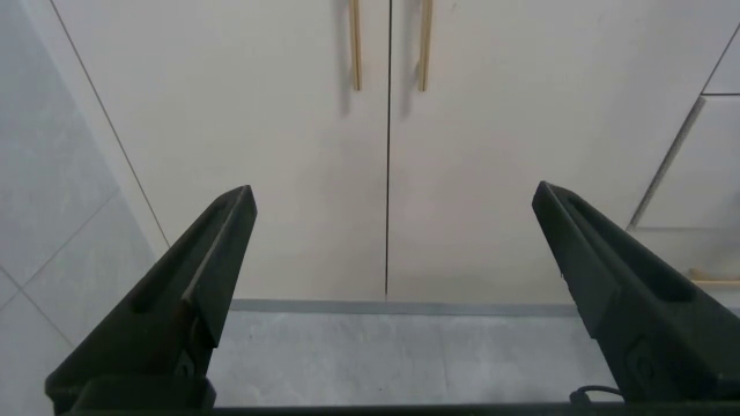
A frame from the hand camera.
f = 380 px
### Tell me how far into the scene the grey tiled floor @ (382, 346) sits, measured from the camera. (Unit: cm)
Approximately 75.9 centimeters

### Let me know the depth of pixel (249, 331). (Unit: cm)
Approximately 78.2 centimeters

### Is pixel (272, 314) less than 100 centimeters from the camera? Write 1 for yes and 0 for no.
1

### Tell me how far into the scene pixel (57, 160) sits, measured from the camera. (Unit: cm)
Approximately 45.0 centimeters

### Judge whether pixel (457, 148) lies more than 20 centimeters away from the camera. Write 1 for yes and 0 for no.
1

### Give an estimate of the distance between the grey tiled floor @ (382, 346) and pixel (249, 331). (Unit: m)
Approximately 0.274 meters

